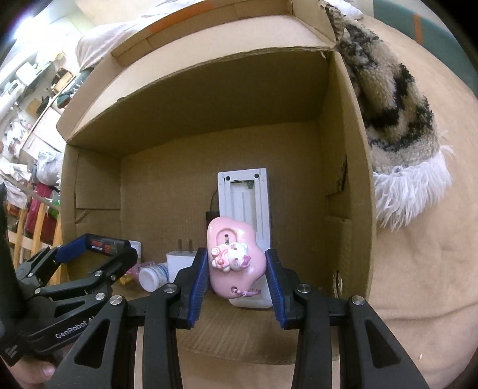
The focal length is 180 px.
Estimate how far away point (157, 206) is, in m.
0.212
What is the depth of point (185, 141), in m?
0.201
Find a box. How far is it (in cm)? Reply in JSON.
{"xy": [223, 85], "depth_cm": 10.8}
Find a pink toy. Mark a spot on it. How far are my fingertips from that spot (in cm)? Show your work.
Where the fingertips would meet: pixel (239, 258), depth ~ 12.9 cm
Pink toy: pixel (236, 259), depth ~ 9.9 cm
Ahead = object depth - fingertip depth = 9.9 - 12.9 = -3.0 cm
Right of the fingertips ~ -0.2 cm
Down from the fingertips ~ -0.8 cm
Distance = sqrt(ahead**2 + right**2 + down**2) = sqrt((-3.0)**2 + (-0.2)**2 + (-0.8)**2) = 3.1 cm
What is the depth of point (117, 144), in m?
0.184
